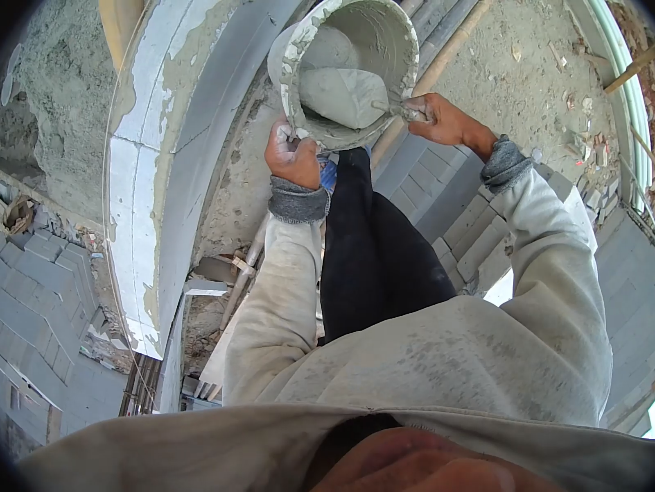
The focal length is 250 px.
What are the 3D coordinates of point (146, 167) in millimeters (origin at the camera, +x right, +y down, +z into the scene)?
(-318, -139, 343)

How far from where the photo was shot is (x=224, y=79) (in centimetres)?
40.1

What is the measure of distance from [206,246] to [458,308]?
1.416m

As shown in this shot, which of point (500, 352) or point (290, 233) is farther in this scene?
point (290, 233)

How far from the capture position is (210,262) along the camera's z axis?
141.1 cm

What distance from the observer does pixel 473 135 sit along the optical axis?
0.289 metres

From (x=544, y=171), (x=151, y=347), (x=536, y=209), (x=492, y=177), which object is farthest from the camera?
(x=151, y=347)

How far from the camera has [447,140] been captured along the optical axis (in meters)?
0.307

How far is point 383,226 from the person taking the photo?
23.60 inches

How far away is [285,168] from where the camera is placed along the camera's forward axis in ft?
1.025

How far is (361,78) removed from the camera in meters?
0.319

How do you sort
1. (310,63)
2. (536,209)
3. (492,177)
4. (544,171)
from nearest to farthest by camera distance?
(536,209) → (492,177) → (310,63) → (544,171)

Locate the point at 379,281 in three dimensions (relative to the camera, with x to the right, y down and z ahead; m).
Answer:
(0.110, 0.076, 0.524)

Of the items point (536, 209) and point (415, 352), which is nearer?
point (415, 352)

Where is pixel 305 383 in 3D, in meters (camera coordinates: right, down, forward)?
(-0.027, 0.154, 0.252)

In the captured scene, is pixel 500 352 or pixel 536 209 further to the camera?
pixel 536 209

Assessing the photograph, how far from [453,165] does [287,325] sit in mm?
860

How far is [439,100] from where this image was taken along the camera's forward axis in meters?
0.296

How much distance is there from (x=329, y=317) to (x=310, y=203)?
0.898ft

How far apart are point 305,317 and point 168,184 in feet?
1.083

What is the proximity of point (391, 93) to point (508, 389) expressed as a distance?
0.453m

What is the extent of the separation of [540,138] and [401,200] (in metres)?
1.357

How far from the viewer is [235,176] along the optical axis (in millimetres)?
1160
